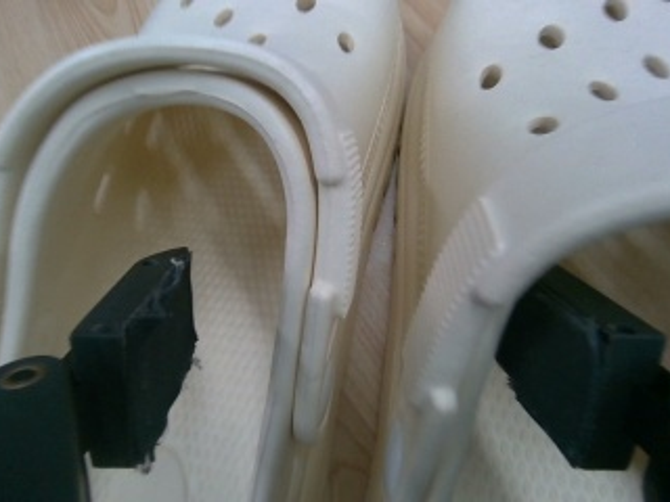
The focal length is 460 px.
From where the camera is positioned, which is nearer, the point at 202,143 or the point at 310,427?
the point at 310,427

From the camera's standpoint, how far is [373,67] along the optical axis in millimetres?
141

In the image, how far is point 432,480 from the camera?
0.323ft

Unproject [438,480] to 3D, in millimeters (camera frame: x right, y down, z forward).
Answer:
(22, 49, 99)

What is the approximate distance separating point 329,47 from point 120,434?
0.112 m

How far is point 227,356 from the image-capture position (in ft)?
0.540

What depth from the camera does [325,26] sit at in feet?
0.440

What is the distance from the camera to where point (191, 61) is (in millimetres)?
82

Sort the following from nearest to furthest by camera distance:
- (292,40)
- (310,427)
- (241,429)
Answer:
(310,427), (292,40), (241,429)

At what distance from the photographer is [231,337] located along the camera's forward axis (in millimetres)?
167

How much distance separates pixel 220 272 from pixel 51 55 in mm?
164

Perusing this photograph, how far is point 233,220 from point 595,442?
0.471ft

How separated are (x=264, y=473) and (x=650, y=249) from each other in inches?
6.04

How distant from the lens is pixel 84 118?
0.301ft

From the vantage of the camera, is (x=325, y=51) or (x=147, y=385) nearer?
(x=147, y=385)

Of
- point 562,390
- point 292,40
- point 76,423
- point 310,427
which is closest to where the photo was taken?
point 76,423

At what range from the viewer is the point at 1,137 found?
8.9cm

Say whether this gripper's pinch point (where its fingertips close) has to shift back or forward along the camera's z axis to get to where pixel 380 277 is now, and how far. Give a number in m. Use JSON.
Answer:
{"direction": "forward", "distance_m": 0.061}

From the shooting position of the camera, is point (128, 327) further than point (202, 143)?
No

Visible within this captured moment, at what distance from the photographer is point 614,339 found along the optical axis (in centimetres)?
6.9

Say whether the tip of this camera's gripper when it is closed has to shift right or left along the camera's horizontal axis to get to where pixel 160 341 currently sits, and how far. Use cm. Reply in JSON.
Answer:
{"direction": "left", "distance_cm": 3.0}

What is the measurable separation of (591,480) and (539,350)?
0.292ft

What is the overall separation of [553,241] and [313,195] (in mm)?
41

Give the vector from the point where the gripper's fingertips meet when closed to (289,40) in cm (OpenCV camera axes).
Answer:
(-1.3, -6.9, 1.6)

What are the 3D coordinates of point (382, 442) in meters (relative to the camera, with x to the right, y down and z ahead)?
(0.015, 0.062, 0.149)

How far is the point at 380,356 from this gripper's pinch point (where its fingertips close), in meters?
0.060

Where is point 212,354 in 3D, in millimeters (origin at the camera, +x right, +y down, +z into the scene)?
(-45, 38, 165)
